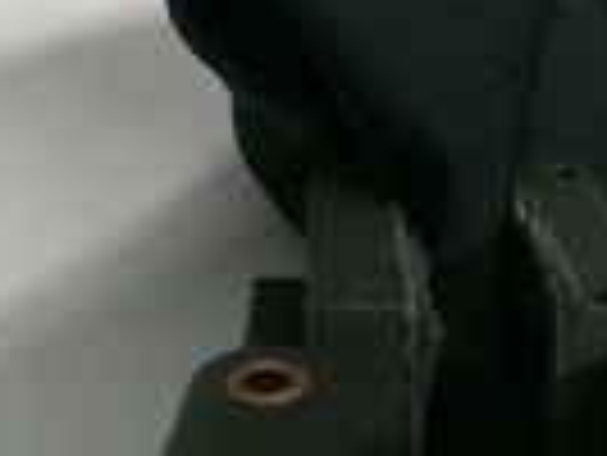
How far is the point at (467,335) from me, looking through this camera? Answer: 9.4cm.
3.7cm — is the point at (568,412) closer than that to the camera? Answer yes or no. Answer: No.
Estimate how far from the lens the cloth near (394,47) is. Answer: 9.7cm.
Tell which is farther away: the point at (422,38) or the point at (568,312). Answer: The point at (422,38).
